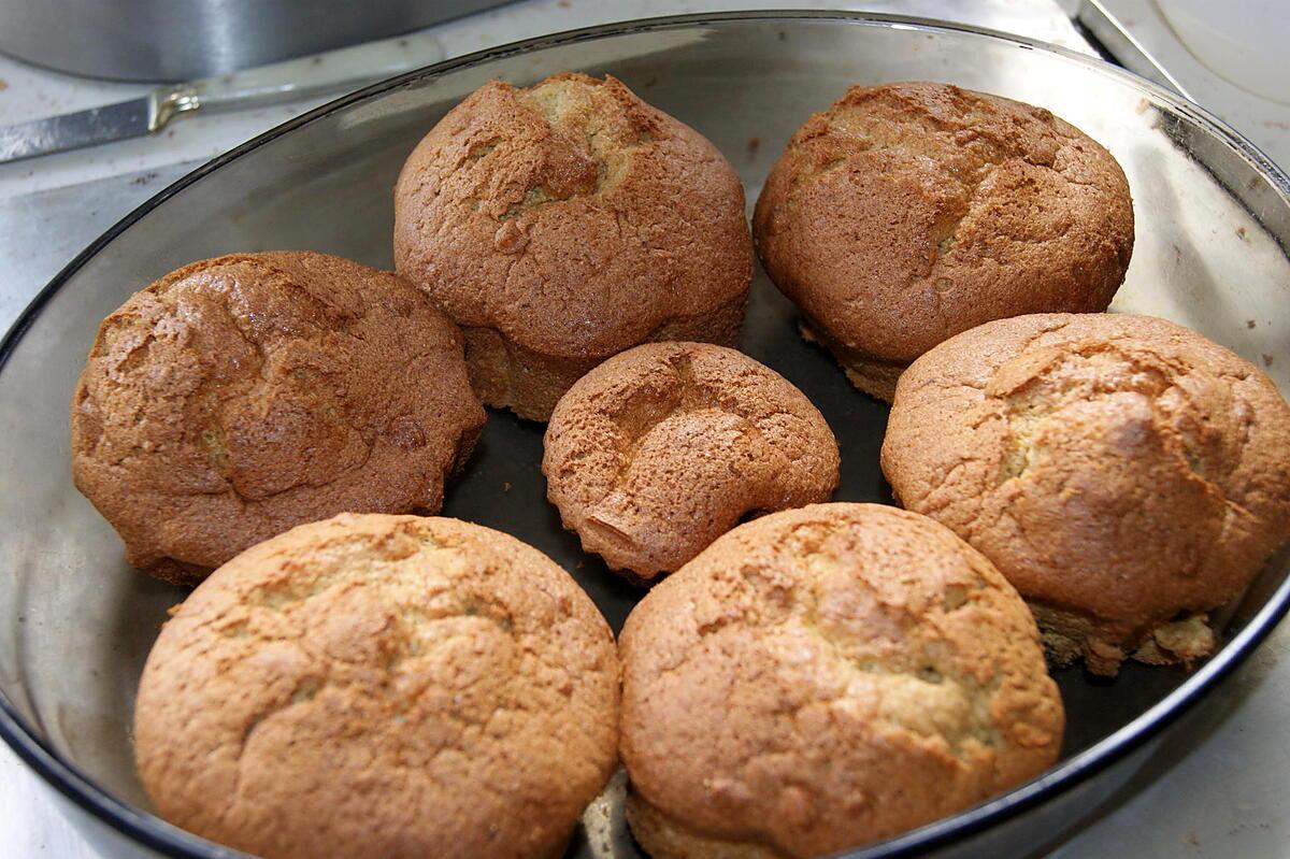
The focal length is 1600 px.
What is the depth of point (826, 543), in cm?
31.0
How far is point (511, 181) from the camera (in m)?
0.378
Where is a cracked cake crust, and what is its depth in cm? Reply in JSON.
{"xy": [828, 685], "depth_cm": 28.4}
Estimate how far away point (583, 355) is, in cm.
37.8
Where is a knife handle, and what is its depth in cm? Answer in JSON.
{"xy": [296, 77], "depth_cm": 51.0}
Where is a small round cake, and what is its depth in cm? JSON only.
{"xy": [382, 697], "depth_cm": 28.4}
